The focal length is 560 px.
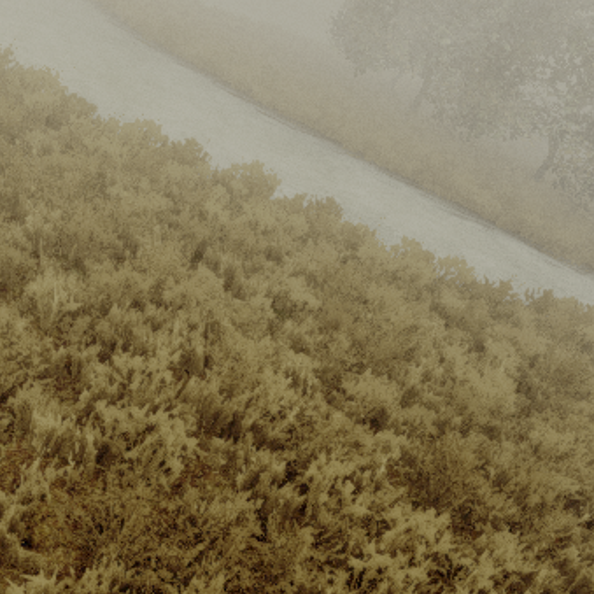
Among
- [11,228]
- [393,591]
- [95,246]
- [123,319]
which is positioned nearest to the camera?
[393,591]

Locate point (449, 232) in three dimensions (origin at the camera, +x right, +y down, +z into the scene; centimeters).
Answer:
(378, -155, 1476)

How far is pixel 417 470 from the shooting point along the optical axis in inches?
206

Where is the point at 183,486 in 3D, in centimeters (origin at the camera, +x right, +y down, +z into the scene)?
(-83, 138, 388)

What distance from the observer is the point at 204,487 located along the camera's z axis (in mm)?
4125

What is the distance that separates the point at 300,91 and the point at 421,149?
15.9 feet

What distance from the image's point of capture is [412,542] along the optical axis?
4101 mm

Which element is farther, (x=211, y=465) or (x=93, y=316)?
(x=93, y=316)

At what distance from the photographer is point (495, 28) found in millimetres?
22652

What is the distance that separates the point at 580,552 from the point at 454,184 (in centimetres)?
1436

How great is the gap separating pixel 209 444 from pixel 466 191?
15.0 metres

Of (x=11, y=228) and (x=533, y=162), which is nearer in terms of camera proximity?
(x=11, y=228)

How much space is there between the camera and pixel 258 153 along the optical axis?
545 inches

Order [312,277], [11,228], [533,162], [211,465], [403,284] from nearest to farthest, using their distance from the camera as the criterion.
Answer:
[211,465] < [11,228] < [312,277] < [403,284] < [533,162]

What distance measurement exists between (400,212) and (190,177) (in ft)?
23.2

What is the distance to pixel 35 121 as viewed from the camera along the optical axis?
8.43m

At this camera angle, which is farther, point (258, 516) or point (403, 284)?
point (403, 284)

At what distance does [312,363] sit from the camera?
227 inches

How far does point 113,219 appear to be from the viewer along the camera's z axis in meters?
6.56

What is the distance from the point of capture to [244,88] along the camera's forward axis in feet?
62.9

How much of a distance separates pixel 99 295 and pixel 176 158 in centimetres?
453

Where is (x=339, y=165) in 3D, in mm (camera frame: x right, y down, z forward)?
(1075, -3503, 15934)

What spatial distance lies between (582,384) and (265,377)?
5.16 m
